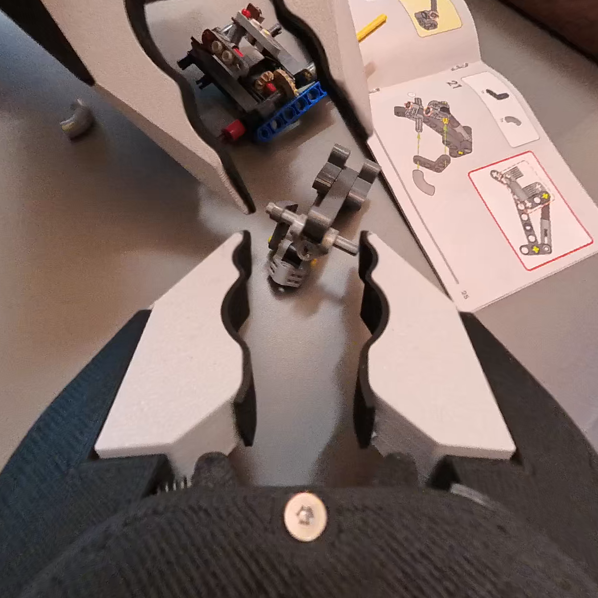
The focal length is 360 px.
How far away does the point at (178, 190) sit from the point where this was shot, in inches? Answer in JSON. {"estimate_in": 7}
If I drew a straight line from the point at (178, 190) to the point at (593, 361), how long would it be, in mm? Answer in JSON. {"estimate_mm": 209}
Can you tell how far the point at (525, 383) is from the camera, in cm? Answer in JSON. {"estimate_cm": 7}
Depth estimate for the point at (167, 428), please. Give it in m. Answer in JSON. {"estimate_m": 0.07}
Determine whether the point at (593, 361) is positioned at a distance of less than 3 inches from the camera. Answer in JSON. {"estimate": false}
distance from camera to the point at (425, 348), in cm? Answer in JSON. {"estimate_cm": 8}
